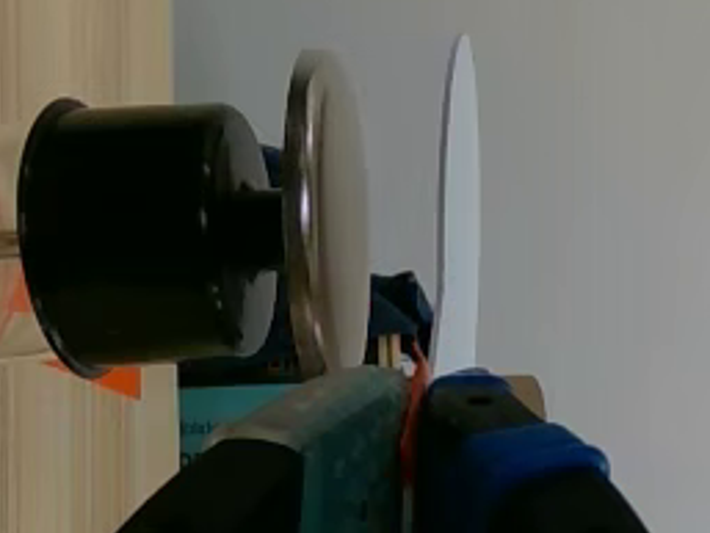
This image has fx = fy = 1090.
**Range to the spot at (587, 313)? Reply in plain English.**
The z-distance from the camera to the spot at (587, 313) is 1.119 m.

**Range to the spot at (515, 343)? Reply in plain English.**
The z-distance from the camera to the spot at (515, 343) is 1.148 m.

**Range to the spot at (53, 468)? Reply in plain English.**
The z-distance from the camera to the spot at (53, 468) is 0.453 m.

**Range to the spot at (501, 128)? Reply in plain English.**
The z-distance from the camera to the spot at (501, 128) is 1.036 m.

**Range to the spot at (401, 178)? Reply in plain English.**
The z-distance from the camera to the spot at (401, 178) is 1.071 m.

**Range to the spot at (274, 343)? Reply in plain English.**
The z-distance from the camera to the spot at (274, 343) is 0.680 m.

